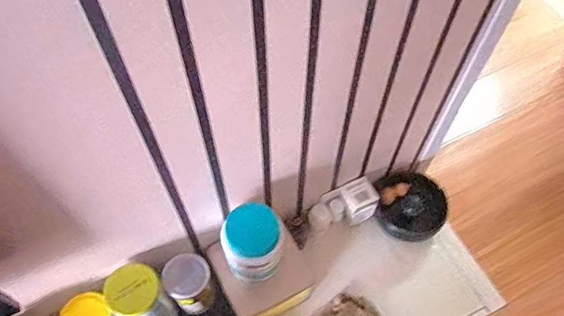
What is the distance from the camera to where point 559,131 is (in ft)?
5.905

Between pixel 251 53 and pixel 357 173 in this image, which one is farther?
pixel 357 173

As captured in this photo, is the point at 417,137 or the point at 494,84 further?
the point at 494,84

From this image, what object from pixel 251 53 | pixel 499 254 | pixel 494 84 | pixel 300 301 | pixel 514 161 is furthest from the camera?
pixel 494 84

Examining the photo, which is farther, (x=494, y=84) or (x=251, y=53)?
(x=494, y=84)

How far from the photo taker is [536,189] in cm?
165.0

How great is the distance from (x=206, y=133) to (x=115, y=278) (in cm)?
33.5

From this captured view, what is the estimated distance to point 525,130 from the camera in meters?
1.801

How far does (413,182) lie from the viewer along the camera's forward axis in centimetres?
113.1

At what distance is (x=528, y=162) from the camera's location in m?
1.717

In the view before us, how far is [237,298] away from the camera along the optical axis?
0.977 metres

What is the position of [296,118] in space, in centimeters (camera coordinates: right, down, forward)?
(2.5, -6.2, 77.1)

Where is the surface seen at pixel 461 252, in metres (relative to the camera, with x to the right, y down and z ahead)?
(0.431, 0.230, 1.077)

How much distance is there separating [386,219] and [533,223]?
2.550 ft

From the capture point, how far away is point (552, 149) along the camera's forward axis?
1.754 m

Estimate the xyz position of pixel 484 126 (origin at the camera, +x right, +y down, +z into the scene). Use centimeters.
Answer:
(79.9, -11.9, 181.7)

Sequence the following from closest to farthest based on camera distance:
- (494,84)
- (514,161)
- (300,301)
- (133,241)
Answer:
(133,241)
(300,301)
(514,161)
(494,84)

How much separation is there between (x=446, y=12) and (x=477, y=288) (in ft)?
2.141

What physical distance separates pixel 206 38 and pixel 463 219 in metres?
1.282

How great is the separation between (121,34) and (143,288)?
46.2 cm

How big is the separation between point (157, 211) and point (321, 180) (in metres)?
0.364

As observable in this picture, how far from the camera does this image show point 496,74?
1933 millimetres

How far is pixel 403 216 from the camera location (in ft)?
3.649
